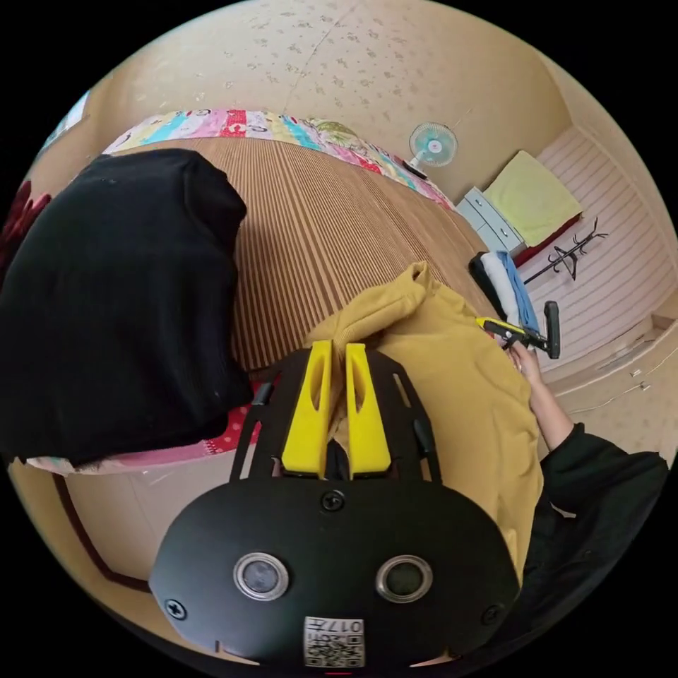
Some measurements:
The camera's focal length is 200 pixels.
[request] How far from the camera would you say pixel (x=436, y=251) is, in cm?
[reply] 60.8 cm.
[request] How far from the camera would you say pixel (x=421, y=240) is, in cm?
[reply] 58.9 cm.
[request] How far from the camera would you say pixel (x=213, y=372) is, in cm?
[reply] 10.7 cm.
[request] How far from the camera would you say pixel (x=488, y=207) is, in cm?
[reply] 164.1 cm.
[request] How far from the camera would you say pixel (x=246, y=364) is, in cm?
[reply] 20.9 cm.
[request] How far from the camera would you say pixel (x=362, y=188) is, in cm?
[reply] 57.1 cm.
